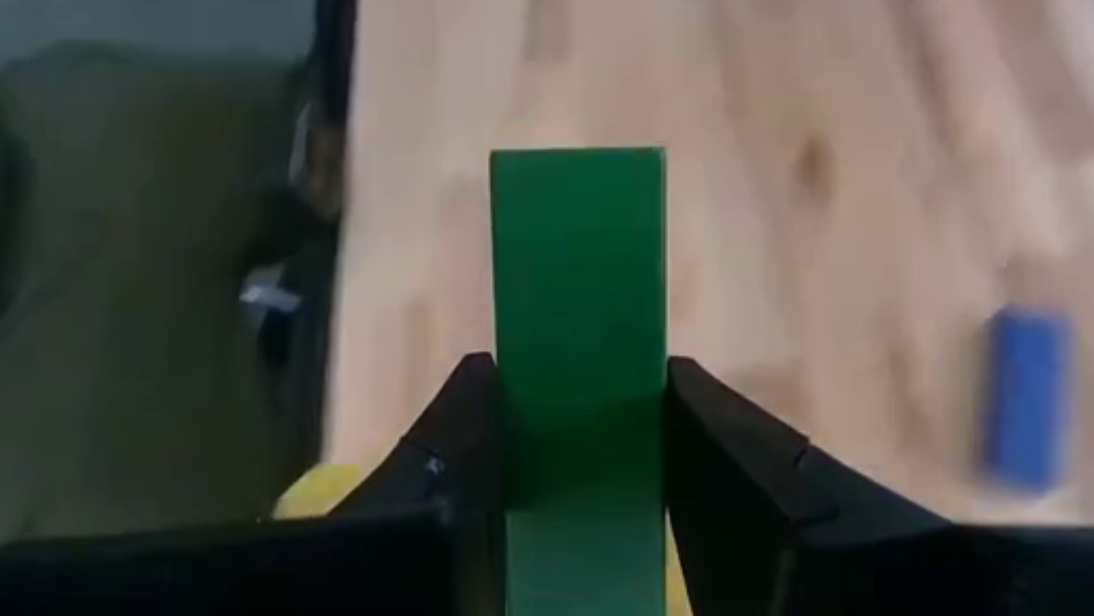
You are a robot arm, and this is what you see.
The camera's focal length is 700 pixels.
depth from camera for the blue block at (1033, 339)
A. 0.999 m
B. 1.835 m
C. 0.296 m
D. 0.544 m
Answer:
C. 0.296 m
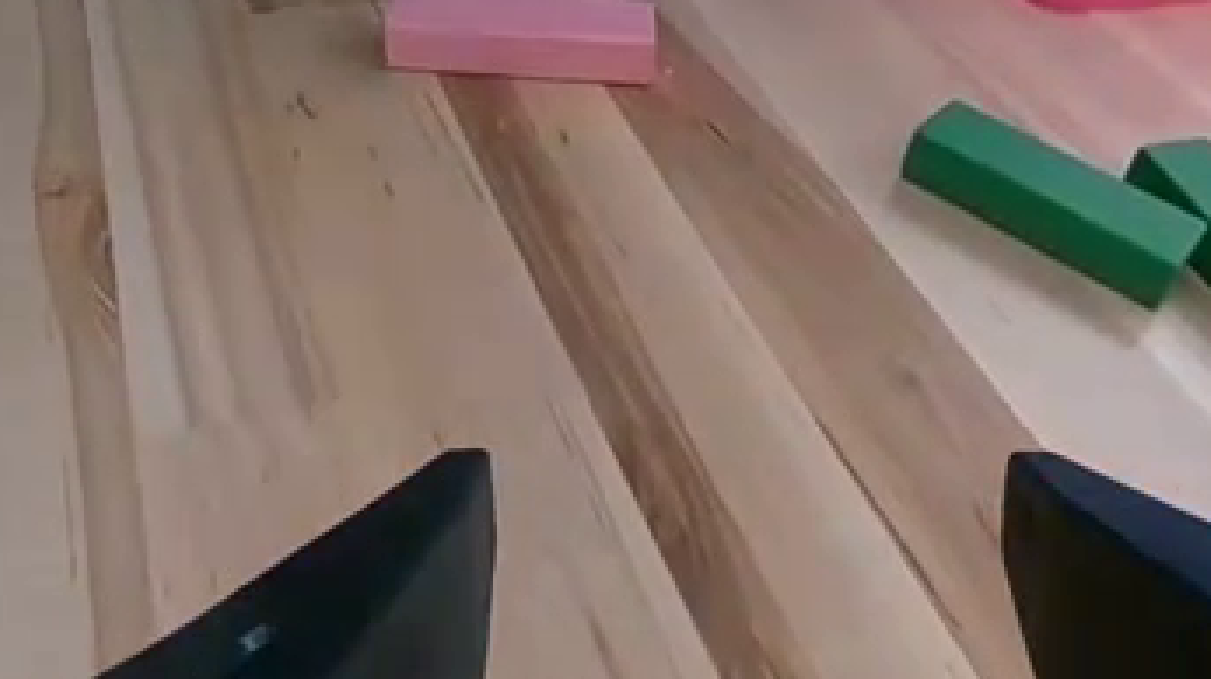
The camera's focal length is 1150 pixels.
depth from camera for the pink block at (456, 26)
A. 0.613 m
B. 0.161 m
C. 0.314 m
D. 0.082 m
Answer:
C. 0.314 m
